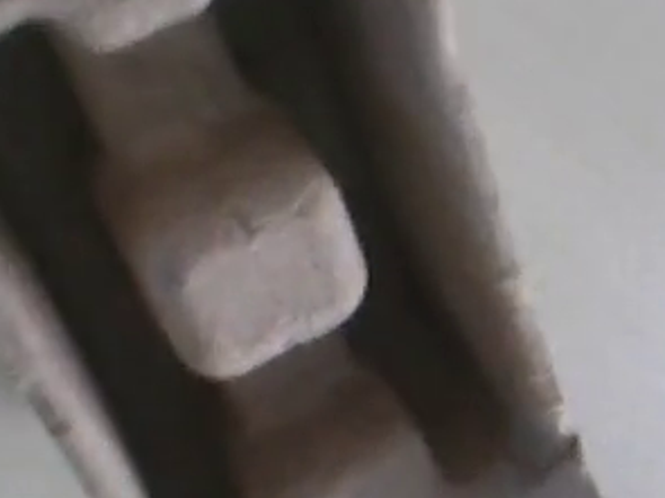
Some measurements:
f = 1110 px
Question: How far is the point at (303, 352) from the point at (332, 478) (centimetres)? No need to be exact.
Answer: 2

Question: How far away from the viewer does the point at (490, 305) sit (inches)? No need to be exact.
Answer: 6

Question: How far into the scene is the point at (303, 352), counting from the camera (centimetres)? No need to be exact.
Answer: 17

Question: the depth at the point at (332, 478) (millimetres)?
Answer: 156

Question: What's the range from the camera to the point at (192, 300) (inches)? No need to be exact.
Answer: 5

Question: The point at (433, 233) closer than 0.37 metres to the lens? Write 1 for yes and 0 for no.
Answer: 1

